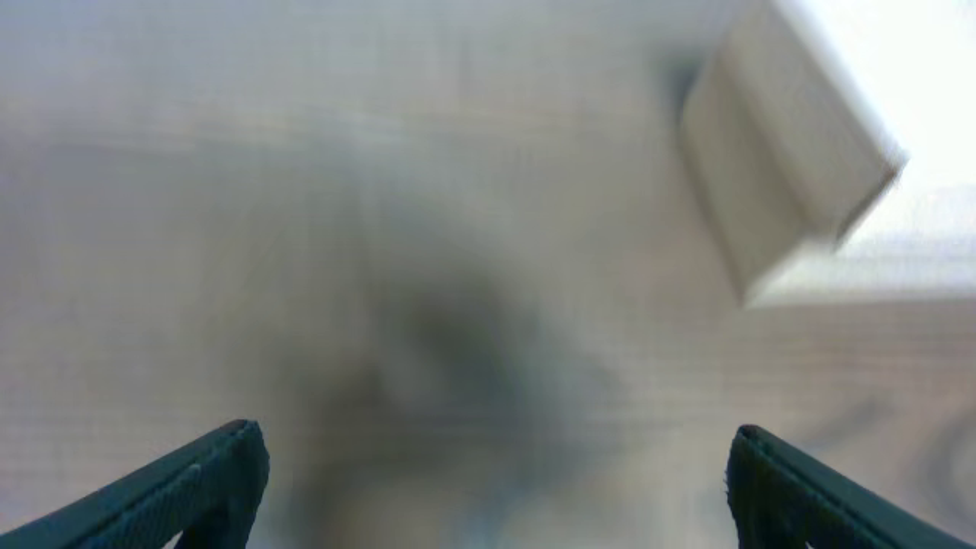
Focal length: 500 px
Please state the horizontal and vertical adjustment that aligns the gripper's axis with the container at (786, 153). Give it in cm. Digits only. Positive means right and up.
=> [13.2, 2.5]
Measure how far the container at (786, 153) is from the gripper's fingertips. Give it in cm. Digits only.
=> 20.2
